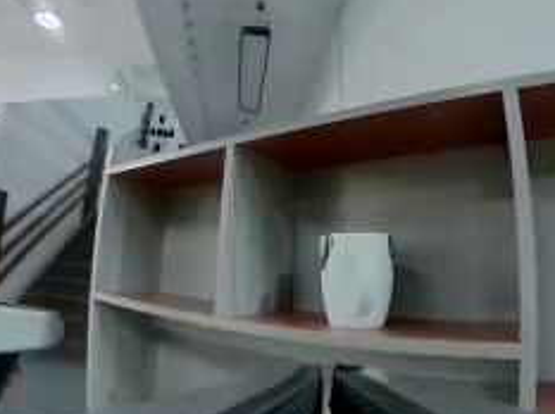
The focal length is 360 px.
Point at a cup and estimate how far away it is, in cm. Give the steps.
Location: (353, 277)
Opposite edges: (320, 281), (391, 281)
Span in pixels = 391 − 320 = 71 px
Real span ≈ 7.2 cm
Depth = focal length × real span ÷ span in pixels = 360 × 7.2 ÷ 71 = 36.5 cm
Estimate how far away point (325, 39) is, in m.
2.697
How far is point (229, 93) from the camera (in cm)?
341.8
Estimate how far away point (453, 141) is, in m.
0.404
